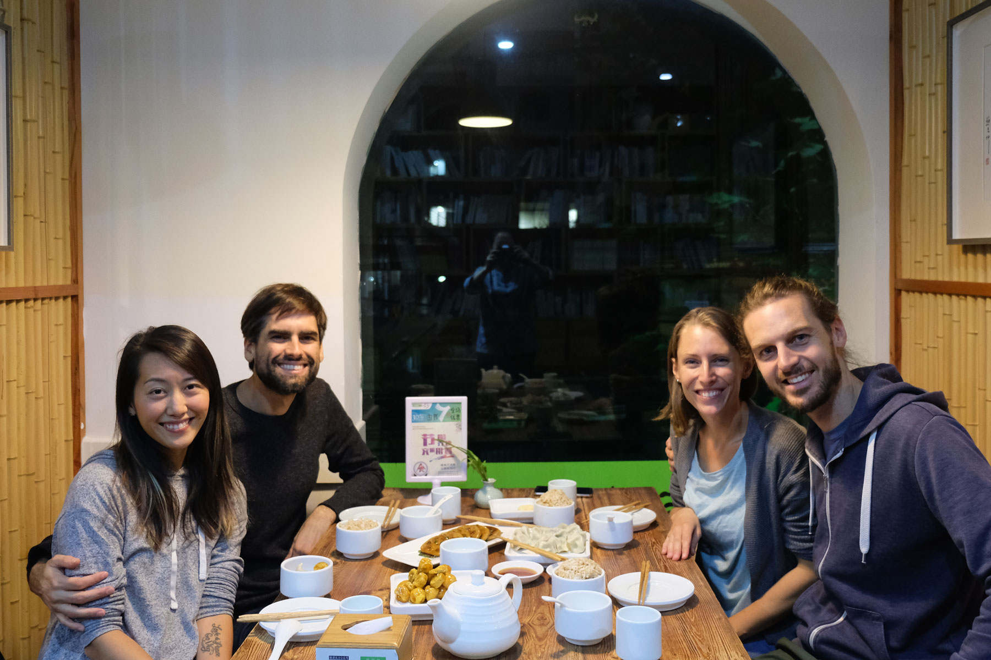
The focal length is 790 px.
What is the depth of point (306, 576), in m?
1.79
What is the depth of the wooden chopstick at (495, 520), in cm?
222.7
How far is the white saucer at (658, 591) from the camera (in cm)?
178.6
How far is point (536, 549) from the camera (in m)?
1.94
